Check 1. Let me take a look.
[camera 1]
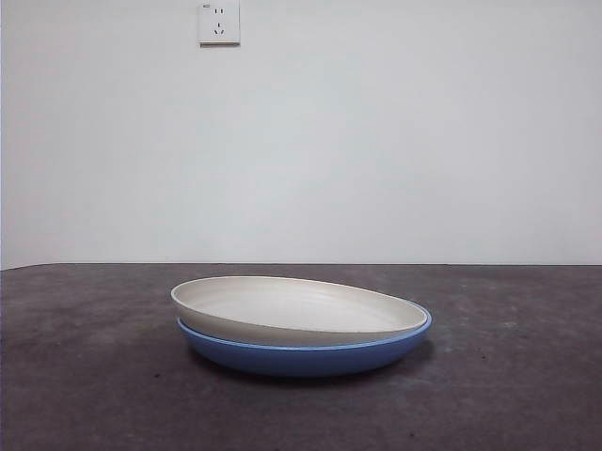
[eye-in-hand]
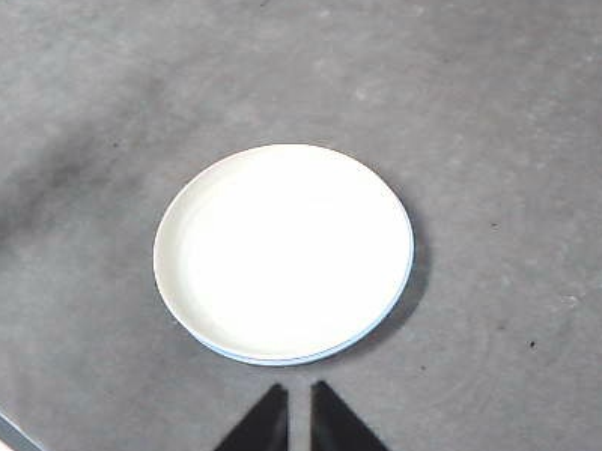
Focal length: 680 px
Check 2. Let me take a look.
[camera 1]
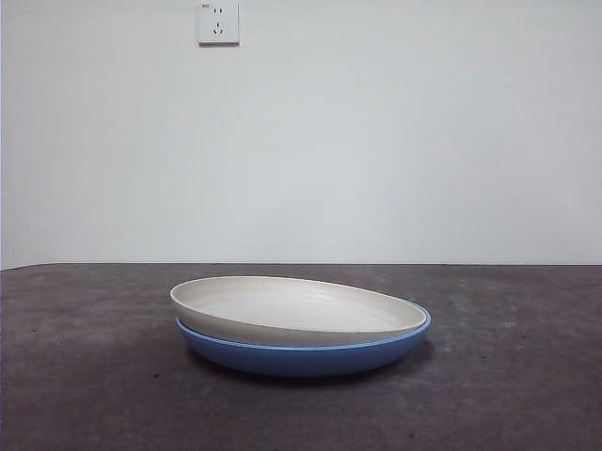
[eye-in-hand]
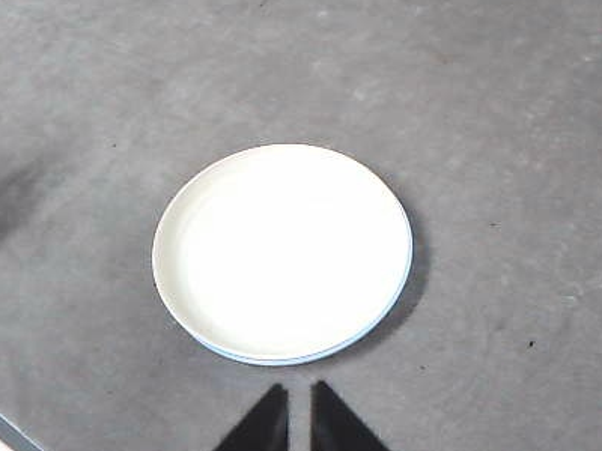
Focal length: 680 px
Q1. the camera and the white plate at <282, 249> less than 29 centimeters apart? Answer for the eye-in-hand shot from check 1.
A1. Nope.

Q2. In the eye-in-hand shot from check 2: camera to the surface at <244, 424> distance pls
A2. Its depth is about 10.3 centimeters.

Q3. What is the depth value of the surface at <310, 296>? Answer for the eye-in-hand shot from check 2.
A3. I'd estimate 52.3 centimeters.

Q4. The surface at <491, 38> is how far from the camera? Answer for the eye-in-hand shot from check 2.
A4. It's roughly 67.8 centimeters from the lens.

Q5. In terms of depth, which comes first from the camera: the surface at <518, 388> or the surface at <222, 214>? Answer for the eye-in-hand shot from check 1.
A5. The surface at <518, 388>, it seems.

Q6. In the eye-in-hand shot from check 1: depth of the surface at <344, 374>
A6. 49.1 centimeters.

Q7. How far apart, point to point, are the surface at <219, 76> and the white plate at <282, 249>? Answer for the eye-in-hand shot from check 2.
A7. approx 24.9 centimeters

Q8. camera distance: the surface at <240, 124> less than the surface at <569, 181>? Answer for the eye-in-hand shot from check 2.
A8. Nope.

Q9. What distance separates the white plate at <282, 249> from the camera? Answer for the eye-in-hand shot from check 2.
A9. It's 55.2 centimeters away.

